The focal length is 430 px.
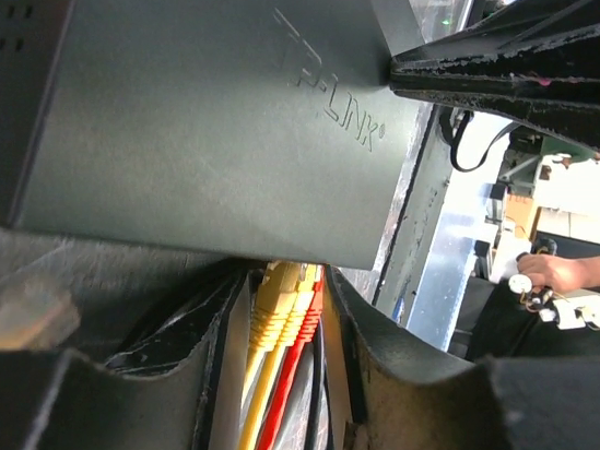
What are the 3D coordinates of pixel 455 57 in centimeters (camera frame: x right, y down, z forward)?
(4.7, -5.1, 12.9)

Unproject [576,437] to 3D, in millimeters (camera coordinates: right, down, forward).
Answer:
(20, 15, 31)

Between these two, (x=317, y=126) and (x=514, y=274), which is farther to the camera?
(x=514, y=274)

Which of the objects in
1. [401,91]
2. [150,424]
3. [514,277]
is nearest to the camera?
[150,424]

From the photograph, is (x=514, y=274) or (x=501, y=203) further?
(x=514, y=274)

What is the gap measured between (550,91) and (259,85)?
0.078 meters

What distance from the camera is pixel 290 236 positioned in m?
0.121

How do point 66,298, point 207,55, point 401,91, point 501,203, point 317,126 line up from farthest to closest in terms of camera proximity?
point 501,203, point 401,91, point 317,126, point 66,298, point 207,55

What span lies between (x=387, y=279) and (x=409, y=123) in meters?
0.175

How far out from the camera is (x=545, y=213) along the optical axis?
404.6 cm

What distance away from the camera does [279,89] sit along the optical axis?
0.325 ft

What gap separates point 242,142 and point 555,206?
4.636m

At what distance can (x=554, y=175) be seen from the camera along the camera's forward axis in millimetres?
4331

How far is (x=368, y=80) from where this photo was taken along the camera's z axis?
14.1 cm

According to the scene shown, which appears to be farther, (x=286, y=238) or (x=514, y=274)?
(x=514, y=274)

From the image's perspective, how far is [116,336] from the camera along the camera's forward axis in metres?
0.114

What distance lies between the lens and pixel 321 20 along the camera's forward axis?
0.107 metres

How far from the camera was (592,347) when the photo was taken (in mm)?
822

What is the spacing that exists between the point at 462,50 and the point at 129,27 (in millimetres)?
105

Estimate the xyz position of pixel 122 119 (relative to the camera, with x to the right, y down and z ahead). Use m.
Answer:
(-0.028, -0.016, 0.065)

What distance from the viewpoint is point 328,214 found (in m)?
0.140

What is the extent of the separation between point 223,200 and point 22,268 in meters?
0.044

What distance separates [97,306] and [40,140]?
0.204 ft
